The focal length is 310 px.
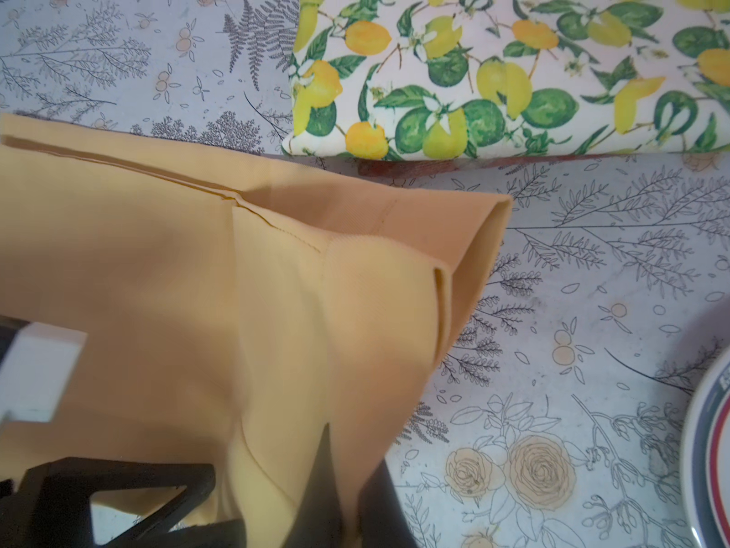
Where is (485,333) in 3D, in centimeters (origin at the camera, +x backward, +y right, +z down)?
(-20.0, 7.5, 3.5)

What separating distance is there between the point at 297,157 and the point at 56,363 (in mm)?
171

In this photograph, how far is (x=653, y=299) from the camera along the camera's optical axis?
0.643 feet

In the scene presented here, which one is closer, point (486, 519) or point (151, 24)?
point (486, 519)

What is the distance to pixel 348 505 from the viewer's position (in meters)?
0.066

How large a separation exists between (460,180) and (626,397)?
0.157 metres

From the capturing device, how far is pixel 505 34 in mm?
155

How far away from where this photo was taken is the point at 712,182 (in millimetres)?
201

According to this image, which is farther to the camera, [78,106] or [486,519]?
[78,106]

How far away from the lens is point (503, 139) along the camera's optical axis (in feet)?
0.512

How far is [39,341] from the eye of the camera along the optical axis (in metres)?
0.110

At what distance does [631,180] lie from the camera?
204mm

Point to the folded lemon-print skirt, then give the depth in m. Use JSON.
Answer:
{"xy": [510, 71], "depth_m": 0.150}

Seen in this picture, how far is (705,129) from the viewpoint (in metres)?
0.147

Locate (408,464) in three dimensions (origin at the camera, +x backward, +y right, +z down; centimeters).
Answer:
(-19.4, 2.6, 11.0)

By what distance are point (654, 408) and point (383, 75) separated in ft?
0.766

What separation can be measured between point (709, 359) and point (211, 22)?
0.406 metres

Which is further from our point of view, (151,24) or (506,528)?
(151,24)
